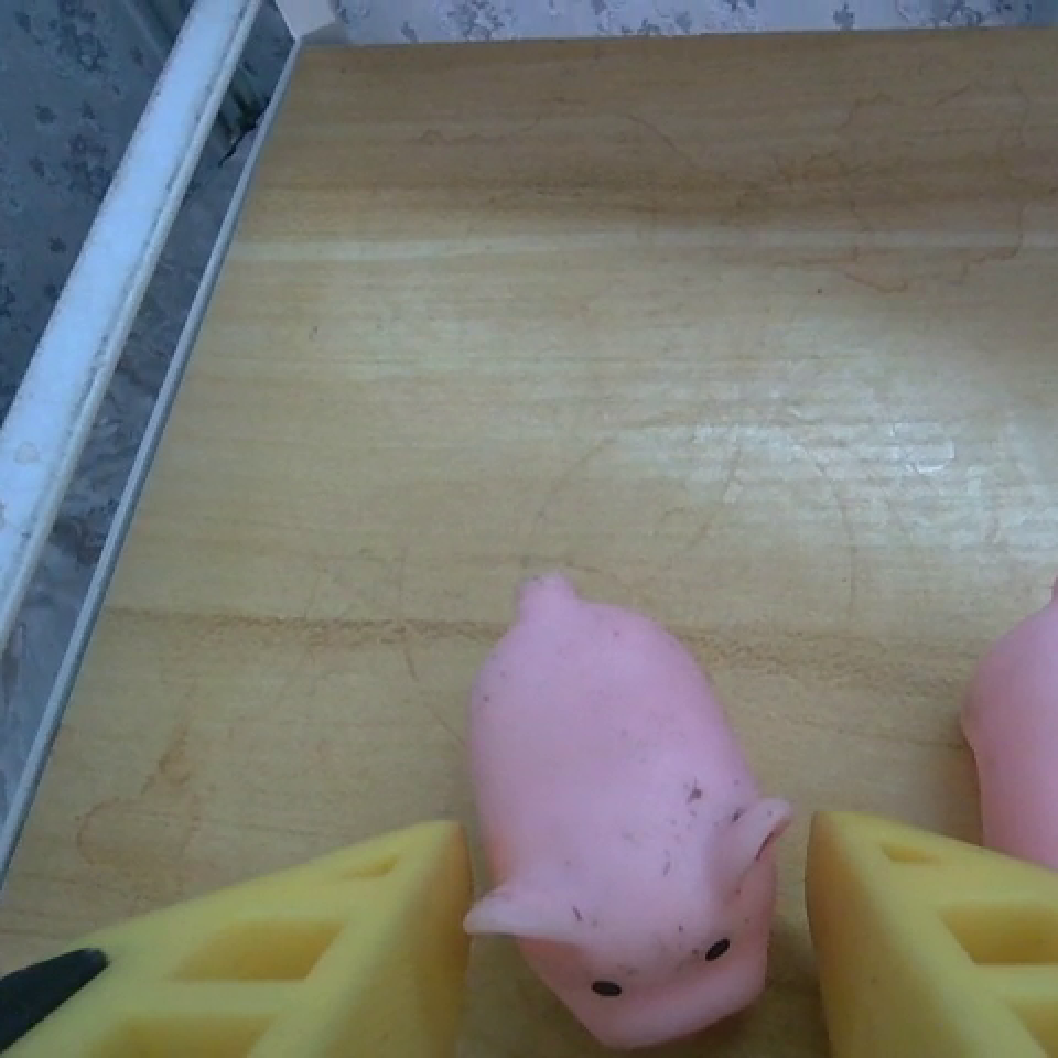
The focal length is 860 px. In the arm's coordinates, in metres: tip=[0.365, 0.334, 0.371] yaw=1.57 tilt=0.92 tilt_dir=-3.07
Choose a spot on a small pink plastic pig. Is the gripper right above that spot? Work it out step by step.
Small pink plastic pig: pixel (629, 827)
Where the gripper would land: (638, 855)
Error right in the image ≈ 0.001 m
Error up in the image ≈ 0.001 m
Image right, in the arm's axes = (cos(yaw), sin(yaw)) = (cos(1.57), sin(1.57)) = (0.001, 1.000)
Image up, in the arm's axes = (-sin(yaw), cos(yaw)) = (-1.000, 0.001)
Move = error right * image right + error up * image up = 0.001 * (0.001, 1.000) + 0.001 * (-1.000, 0.001) = (-0.001, 0.001) m
New position = tip + move = (0.365, 0.334) + (-0.001, 0.001) = (0.364, 0.335) m
Length of the move = sqrt((-0.001)^2 + 0.001^2) = 0.001 m
Lined up (within 0.02 m)? 0.001 < 0.02, so yes
